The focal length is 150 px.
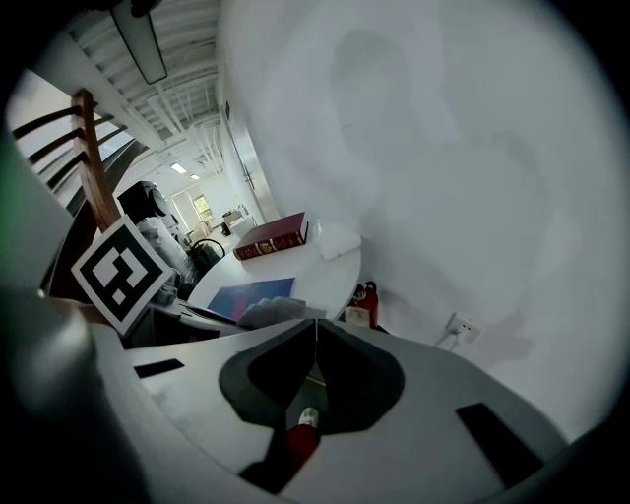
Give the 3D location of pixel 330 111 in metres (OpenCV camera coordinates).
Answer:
(0.038, -0.375, 0.326)

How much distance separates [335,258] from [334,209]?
29.7 cm

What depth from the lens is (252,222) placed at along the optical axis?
3710 millimetres

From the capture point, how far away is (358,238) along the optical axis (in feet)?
1.040

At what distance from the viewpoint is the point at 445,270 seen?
0.286m

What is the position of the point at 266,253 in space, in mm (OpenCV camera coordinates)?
(-147, 18, 423)

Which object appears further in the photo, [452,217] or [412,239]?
[412,239]

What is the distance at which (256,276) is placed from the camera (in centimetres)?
35.0

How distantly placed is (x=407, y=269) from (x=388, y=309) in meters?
0.267

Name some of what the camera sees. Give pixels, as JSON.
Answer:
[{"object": "white wall", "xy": [444, 148]}]

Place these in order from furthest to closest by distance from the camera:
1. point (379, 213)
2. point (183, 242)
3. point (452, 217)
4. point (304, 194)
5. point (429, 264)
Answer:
point (183, 242)
point (304, 194)
point (379, 213)
point (429, 264)
point (452, 217)

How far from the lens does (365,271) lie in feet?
1.907

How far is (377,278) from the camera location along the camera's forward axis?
53.7 centimetres

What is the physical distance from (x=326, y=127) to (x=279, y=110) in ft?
1.066

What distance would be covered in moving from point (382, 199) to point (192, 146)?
3.966 m

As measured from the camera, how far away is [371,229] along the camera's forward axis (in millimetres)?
446

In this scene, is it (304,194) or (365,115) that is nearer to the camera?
(365,115)

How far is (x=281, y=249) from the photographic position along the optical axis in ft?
1.365
